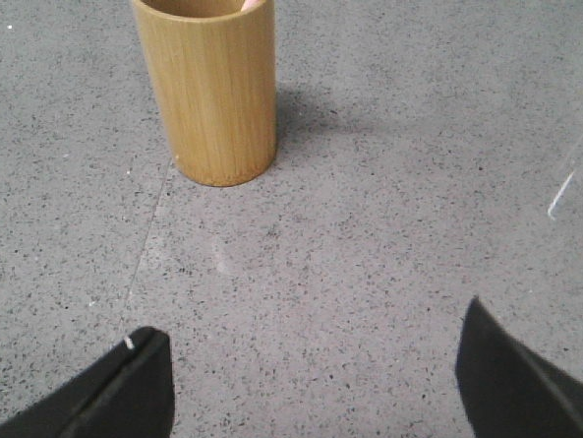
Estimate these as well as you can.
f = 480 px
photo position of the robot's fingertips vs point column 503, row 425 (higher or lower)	higher
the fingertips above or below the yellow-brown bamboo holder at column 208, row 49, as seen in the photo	below
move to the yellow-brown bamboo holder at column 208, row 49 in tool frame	55 mm left; 67 mm up; 180 mm forward
